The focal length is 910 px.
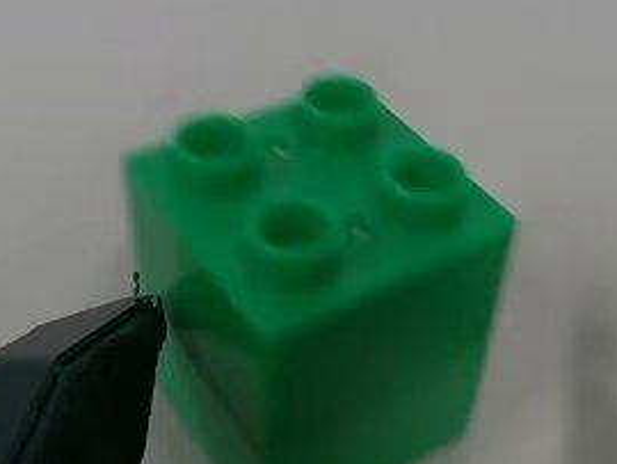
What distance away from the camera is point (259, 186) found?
93mm

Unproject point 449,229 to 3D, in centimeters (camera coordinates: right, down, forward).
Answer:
(1.4, 0.0, 9.0)

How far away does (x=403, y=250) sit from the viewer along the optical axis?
87mm

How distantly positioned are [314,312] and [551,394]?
50mm

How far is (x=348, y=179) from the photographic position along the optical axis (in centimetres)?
9.5

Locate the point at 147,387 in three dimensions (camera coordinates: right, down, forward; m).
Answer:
(-0.016, 0.016, 0.094)

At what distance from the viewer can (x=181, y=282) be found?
0.093 metres

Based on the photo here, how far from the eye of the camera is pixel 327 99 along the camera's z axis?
0.102 meters

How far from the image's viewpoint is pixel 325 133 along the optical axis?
0.098 m

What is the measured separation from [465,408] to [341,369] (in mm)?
26

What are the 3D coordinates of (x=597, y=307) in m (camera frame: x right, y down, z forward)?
(0.041, 0.011, 0.125)

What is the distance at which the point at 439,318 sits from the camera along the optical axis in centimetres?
9.3

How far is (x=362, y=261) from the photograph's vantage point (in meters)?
0.086

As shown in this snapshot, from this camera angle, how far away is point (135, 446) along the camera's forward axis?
0.291 ft
